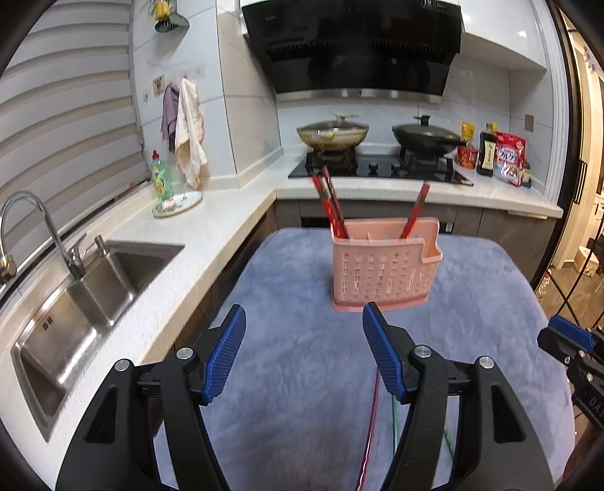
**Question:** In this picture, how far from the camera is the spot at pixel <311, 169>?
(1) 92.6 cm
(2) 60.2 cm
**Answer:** 1

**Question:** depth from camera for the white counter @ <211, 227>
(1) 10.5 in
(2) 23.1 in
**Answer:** 2

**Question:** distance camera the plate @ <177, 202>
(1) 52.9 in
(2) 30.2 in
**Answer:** 2

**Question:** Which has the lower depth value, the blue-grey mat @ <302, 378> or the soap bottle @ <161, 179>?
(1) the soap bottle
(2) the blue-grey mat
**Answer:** 2

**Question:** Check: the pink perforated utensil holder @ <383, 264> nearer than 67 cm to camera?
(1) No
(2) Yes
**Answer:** 2

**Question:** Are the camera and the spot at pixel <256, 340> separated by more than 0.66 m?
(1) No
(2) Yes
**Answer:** 1

